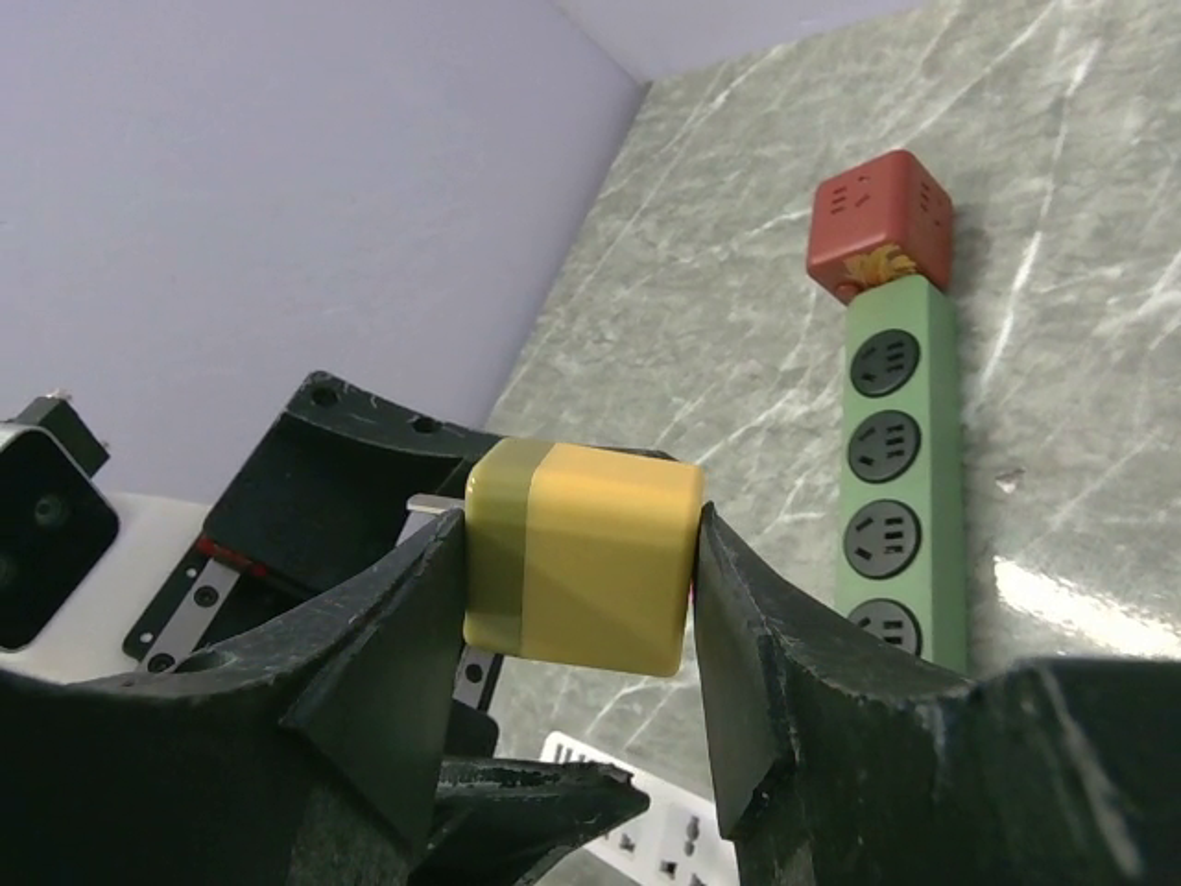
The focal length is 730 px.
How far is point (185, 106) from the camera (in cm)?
58.7
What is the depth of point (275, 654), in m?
0.076
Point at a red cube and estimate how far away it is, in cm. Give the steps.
Location: (882, 213)
Edge pixels: (810, 234), (953, 216)
Apparent size = √((953 - 810)² + (234 - 216)²) = 144 px
Physical size ≈ 7.3 cm
Depth = focal length × physical size / apparent size = 730 × 7.3 / 144 = 37.0 cm
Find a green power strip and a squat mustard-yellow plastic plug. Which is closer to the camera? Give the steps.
Green power strip: at (905, 558), depth ≈ 30.4 cm
Squat mustard-yellow plastic plug: at (580, 534), depth ≈ 13.6 cm
Comparison: 13.6 < 30.4
Answer: squat mustard-yellow plastic plug
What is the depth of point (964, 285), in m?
0.370
